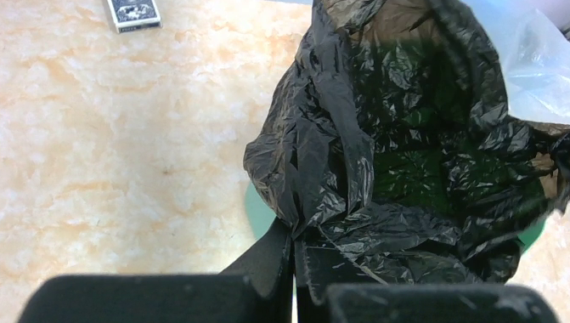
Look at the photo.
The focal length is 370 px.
Operator: Which is closer to the camera if you compare the card deck at [131, 2] and pixel [341, 189]?
Robot: pixel [341, 189]
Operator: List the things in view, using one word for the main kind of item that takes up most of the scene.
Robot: Bag
Operator: For this image, determine the depth of pixel [273, 234]. A rough figure will do.
Robot: 109 mm
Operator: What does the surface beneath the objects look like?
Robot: Cream and tan, with a marbled pattern
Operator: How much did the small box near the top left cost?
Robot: Can't tell from the photo
